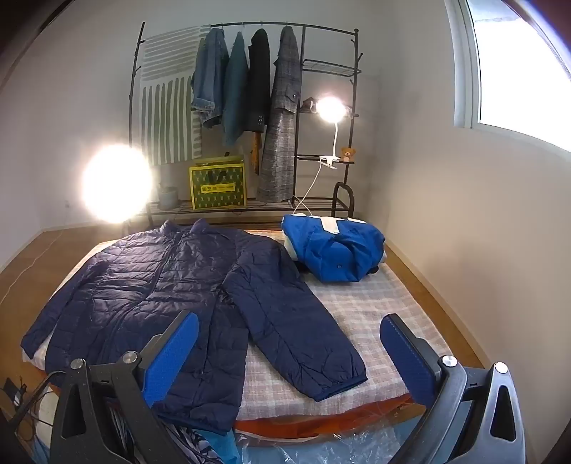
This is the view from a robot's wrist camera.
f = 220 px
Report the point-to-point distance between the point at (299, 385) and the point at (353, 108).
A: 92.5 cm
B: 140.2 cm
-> B
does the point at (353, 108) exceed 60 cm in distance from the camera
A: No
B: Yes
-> B
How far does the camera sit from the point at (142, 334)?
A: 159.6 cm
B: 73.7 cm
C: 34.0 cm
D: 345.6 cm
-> C
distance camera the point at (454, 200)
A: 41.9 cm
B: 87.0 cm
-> B
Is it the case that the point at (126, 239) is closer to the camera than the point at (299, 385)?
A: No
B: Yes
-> A
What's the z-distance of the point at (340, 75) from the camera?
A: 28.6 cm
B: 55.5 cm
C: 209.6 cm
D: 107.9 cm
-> D
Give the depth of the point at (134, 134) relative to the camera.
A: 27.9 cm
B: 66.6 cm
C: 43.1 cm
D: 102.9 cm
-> D
